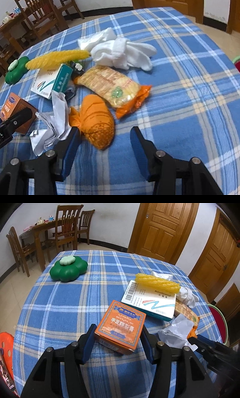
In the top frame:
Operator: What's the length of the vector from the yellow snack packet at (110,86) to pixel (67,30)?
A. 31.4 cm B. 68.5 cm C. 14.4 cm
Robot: A
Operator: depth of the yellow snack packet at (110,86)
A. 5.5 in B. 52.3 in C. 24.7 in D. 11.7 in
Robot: A
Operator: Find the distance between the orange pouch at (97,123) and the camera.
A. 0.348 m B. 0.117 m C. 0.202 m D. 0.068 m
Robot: B
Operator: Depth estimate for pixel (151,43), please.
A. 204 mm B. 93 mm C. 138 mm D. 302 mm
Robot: A
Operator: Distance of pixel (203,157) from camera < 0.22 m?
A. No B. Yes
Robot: B
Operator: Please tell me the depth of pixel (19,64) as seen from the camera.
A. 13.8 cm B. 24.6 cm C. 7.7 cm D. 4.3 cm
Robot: B
